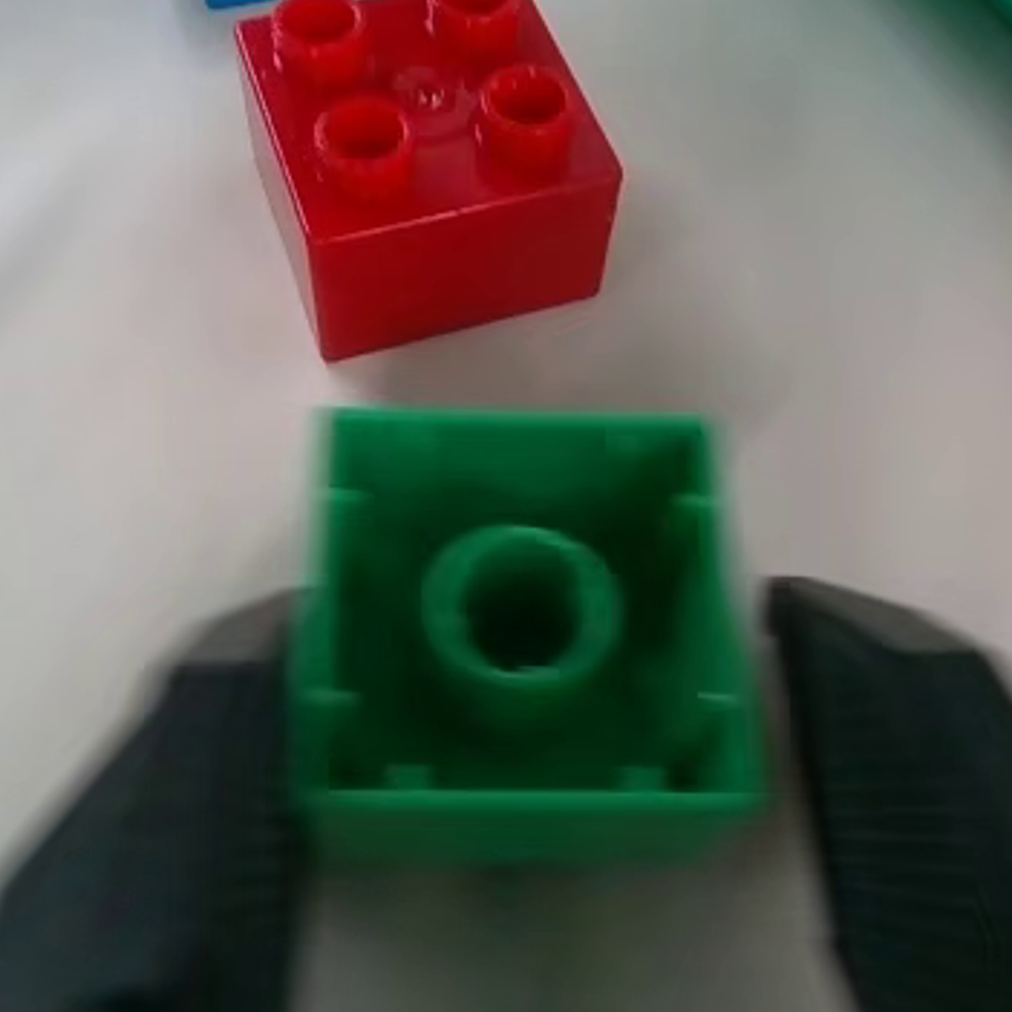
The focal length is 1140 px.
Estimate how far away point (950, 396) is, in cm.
12.1
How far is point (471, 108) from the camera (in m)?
0.112
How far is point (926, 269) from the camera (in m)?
0.129
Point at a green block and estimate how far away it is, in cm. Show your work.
Position in the image: (523, 684)
Edges: (527, 416), (527, 860)
Span in pixels = 860 - 416 = 444 px
Real span ≈ 3.7 cm
Depth = focal length · real span / span in pixels = 1140 · 3.7 / 444 = 9.5 cm
